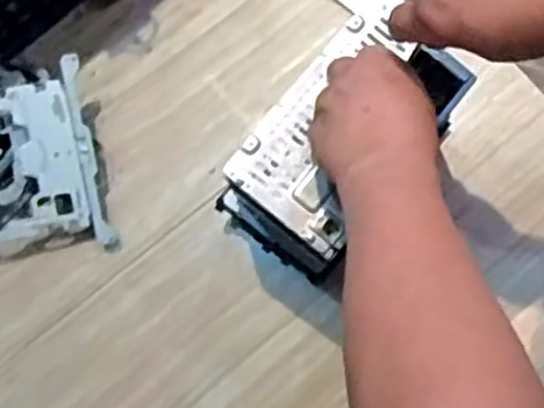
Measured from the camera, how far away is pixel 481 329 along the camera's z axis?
30.1 cm

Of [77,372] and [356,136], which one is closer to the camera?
[356,136]

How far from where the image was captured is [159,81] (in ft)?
2.634

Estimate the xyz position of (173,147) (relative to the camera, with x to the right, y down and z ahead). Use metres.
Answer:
(-0.096, -0.058, 0.783)

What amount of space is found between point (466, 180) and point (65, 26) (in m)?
0.452

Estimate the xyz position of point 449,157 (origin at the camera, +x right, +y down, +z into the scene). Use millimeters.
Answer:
(176, -46, 738)

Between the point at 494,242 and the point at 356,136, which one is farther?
the point at 494,242

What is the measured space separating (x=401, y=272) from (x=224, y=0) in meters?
0.546

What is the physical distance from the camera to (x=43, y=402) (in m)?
0.769

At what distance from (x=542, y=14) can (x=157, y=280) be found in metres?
0.489

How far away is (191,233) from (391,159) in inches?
14.73

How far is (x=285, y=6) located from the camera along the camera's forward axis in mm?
799

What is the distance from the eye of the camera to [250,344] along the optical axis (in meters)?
0.738

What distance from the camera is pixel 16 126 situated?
29.69 inches

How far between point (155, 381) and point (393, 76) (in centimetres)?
41.5

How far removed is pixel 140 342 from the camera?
2.499 feet

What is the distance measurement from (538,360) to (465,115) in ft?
0.816

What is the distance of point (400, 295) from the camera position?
0.317 meters

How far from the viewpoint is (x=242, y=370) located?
736 mm

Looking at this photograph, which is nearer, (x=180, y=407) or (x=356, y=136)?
(x=356, y=136)

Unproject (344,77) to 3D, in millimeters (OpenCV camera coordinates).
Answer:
(48, -83, 493)
